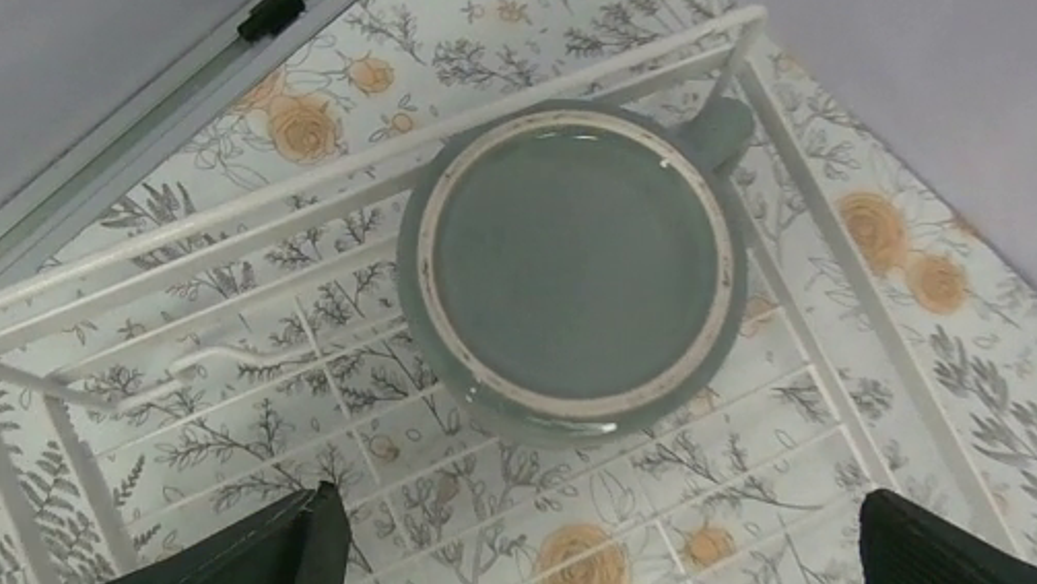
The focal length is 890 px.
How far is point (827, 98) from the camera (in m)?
0.421
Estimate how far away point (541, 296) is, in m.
0.250
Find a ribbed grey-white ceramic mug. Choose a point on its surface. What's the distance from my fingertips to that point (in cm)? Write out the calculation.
Where the fingertips would meet: at (597, 499), depth ≈ 14.9 cm
Ribbed grey-white ceramic mug: at (572, 232), depth ≈ 25.5 cm
Ahead = object depth − fingertip depth = 25.5 − 14.9 = 10.6 cm
Right of the fingertips ≈ -0.9 cm
Down from the fingertips ≈ -6.3 cm
Straight-line distance = √(ahead² + right² + down²) = √(10.6² + (-0.9)² + (-6.3)²) = 12.4 cm
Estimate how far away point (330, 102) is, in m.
0.385
